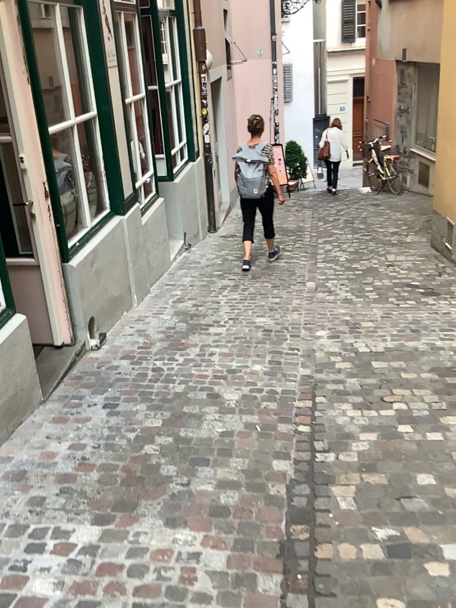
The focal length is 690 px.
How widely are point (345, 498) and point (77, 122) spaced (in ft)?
10.6

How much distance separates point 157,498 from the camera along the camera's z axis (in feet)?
9.04

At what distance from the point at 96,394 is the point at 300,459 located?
130cm

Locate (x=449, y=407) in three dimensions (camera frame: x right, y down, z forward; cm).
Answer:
(115, 54, 358)

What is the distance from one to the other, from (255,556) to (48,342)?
249cm

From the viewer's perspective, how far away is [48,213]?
4292 mm

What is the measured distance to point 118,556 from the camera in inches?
93.2

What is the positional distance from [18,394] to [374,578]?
6.60 feet

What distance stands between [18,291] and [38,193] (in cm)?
65

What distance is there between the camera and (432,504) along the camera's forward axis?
267 centimetres

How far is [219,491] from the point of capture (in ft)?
9.21

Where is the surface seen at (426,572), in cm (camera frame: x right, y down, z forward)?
(66, 89, 226)

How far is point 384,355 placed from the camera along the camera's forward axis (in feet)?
14.4

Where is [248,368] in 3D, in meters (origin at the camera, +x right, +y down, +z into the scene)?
(0.12, 0.39, 4.17)

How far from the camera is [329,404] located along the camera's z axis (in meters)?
3.66

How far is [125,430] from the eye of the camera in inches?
132

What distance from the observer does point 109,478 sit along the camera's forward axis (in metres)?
2.90
